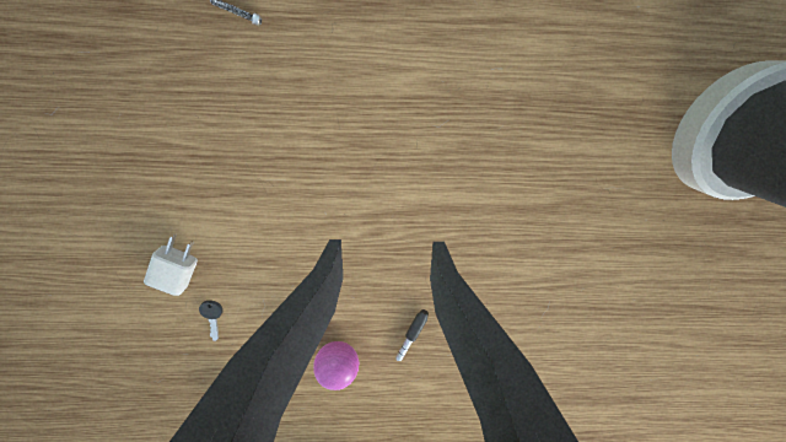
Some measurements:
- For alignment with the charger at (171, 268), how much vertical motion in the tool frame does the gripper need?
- 6 cm down
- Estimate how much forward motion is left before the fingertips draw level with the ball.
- Approx. 7 cm
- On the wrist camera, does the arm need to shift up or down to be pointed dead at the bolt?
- Up
